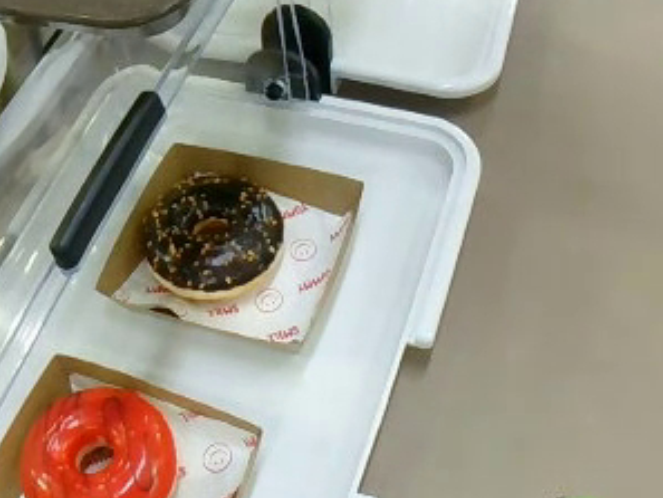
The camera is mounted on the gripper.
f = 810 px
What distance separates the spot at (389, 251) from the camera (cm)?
53.6 centimeters, roughly.
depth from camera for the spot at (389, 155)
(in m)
Approximately 0.579 meters.
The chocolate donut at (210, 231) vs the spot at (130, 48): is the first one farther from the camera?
yes
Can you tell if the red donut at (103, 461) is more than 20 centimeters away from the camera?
yes
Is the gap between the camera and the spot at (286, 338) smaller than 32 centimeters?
no
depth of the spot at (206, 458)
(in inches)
Estimated at 17.9 inches.
